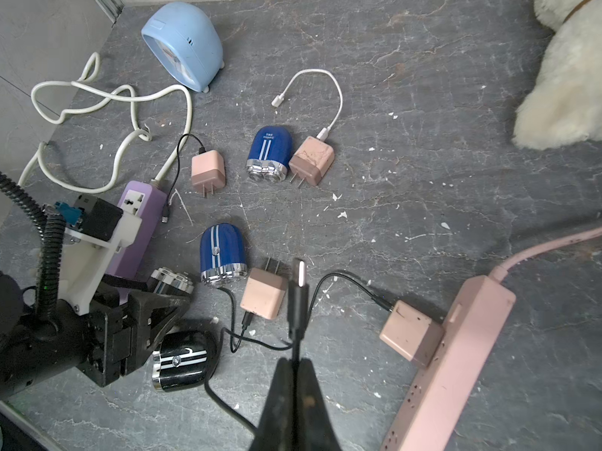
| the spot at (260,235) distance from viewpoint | 327 mm. |
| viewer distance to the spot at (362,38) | 383 mm. |
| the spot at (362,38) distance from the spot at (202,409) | 508 mm. |
